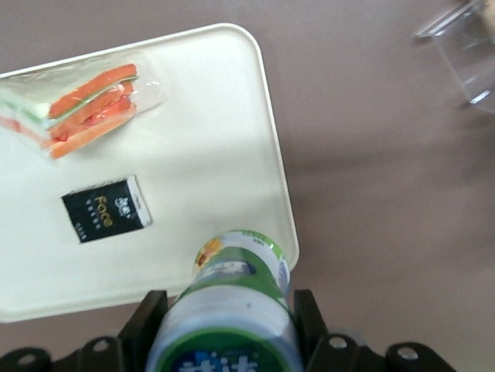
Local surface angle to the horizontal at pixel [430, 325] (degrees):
0
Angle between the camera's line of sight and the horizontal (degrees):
72
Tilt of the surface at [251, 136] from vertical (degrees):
89
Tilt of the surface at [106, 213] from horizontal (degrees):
1
